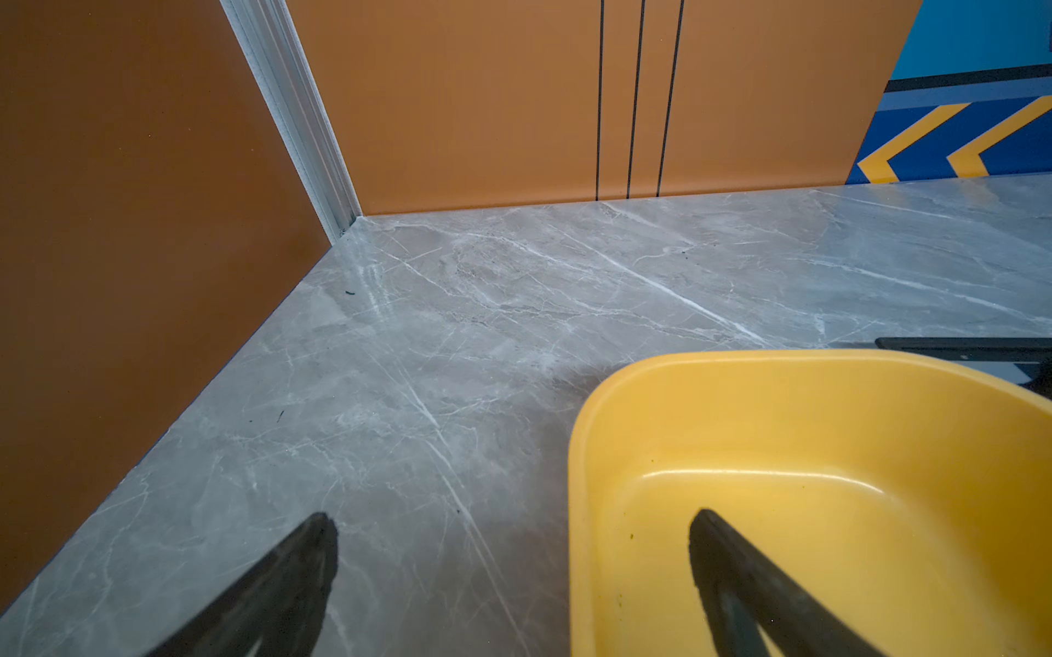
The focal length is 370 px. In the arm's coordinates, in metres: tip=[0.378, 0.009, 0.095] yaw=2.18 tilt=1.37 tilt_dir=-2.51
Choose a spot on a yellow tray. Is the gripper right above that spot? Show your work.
Yellow tray: pixel (874, 461)
Spot straight below the gripper: (532, 637)
Offset right in the picture ≈ 0.154 m
Offset up in the picture ≈ 0.048 m
Picture right, in the arm's axes = (cos(yaw), sin(yaw)) = (cos(2.18), sin(2.18)) = (-0.572, 0.820)
Picture up, in the arm's axes = (-sin(yaw), cos(yaw)) = (-0.820, -0.572)
Move = offset right × picture right + offset up × picture up = 0.154 × (-0.572, 0.820) + 0.048 × (-0.820, -0.572) = (-0.127, 0.099) m
Goal = tip + move = (0.378, 0.009) + (-0.127, 0.099) = (0.251, 0.108) m
Distance to move = √((-0.127)² + 0.099²) = 0.161 m
Lined up (within 0.02 m)? 0.161 ≥ 0.02, so no
